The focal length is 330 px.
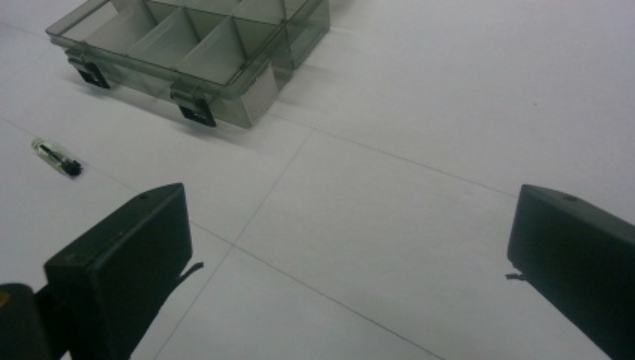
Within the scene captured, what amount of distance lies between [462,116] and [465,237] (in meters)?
0.085

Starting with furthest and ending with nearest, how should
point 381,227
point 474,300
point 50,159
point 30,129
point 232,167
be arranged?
1. point 30,129
2. point 50,159
3. point 232,167
4. point 381,227
5. point 474,300

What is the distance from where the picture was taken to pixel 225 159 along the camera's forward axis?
0.218 m

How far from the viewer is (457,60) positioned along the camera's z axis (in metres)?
0.239

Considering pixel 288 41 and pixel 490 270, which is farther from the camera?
pixel 288 41

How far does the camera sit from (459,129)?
20.6 centimetres

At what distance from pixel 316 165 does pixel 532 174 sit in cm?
12.4

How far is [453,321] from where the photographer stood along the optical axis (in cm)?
15.0

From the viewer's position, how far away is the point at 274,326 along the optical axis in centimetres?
15.9

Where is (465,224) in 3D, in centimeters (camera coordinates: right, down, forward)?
(7.9, 2.4, 17.3)

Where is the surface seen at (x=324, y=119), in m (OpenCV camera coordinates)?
(0.005, -0.042, 0.225)

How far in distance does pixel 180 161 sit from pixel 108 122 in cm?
8.4

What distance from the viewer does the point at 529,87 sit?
217mm

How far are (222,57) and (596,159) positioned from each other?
0.249 metres

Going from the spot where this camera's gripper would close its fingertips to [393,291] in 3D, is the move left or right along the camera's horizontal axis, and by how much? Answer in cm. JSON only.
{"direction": "right", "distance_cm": 2.9}

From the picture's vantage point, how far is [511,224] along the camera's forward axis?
0.170 m

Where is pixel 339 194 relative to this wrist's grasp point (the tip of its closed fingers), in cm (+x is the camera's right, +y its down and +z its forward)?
(0.4, 0.2, 8.0)

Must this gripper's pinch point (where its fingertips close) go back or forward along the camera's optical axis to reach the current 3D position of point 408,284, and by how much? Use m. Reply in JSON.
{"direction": "forward", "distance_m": 0.049}

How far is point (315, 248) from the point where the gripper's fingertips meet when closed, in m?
0.072

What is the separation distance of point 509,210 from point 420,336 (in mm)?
83

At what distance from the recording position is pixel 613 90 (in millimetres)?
207

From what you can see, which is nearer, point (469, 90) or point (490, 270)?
point (490, 270)

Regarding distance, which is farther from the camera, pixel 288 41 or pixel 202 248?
pixel 288 41

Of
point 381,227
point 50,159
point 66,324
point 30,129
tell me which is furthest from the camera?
point 30,129

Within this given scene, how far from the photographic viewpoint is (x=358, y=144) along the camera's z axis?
0.689 feet

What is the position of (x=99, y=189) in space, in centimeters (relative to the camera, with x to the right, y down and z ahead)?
(-14.7, 0.7, 21.9)

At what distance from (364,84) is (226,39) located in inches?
4.20
